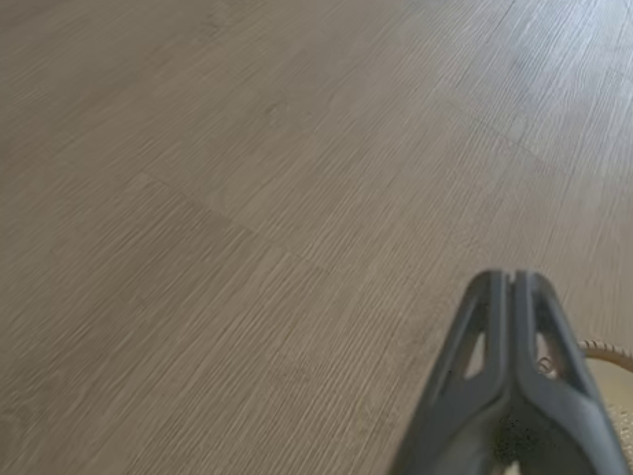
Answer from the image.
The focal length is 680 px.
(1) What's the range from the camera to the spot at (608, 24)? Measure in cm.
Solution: Estimated at 110.3 cm.
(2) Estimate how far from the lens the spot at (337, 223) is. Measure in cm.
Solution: 68.5 cm.
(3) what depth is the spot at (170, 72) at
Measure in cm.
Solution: Its depth is about 76.3 cm.
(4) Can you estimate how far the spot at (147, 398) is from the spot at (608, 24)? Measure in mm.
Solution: I get 971 mm.
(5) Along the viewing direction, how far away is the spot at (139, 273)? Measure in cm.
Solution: The camera is 61.0 cm from the spot at (139, 273).
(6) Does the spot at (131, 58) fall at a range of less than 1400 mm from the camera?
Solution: yep
